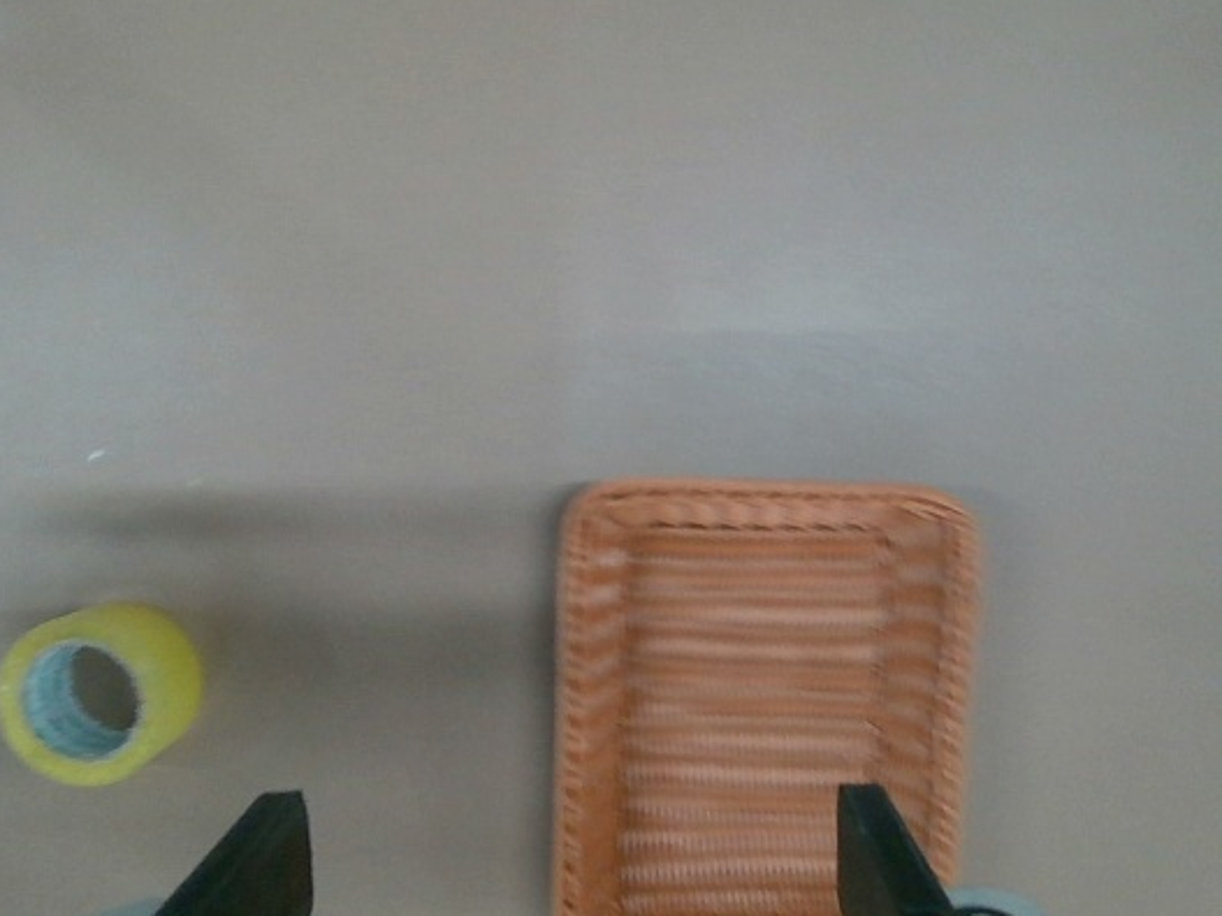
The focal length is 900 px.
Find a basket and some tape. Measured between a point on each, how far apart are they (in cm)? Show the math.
Basket: pixel (768, 729), depth ≈ 59.1 cm
Tape: pixel (98, 694), depth ≈ 59.9 cm
Difference in the image plane ≈ 45.0 cm
Depth difference = 59.9 - 59.1 = 0.8 cm
Straight-line distance = sqrt(difference in the image plane^2 + depth difference^2) = sqrt(45.0^2 + 0.8^2) = 45.0 cm
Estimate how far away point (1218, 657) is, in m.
0.584
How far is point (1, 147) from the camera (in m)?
0.575
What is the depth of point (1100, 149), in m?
0.558
